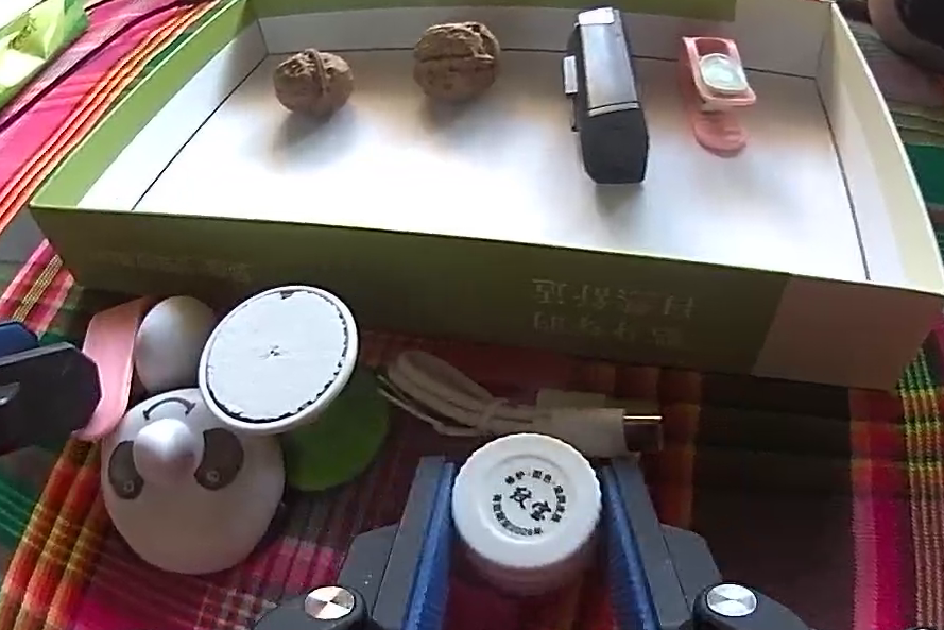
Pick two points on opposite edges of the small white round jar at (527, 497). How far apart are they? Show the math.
Real span ≈ 2.9 cm
Edges: (527, 432), (527, 594)
Apparent span = 594 − 432 = 162 px
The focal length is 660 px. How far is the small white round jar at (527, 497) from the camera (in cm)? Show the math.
Distance from the camera = focal length × real span / apparent span = 660 × 2.9 / 162 = 11.8 cm
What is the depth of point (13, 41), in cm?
28.4
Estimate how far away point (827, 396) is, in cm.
14.2
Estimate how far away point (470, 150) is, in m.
0.207
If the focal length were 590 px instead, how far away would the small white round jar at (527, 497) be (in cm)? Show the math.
Distance from the camera = focal length × real span / apparent span = 590 × 2.9 / 162 = 10.6 cm
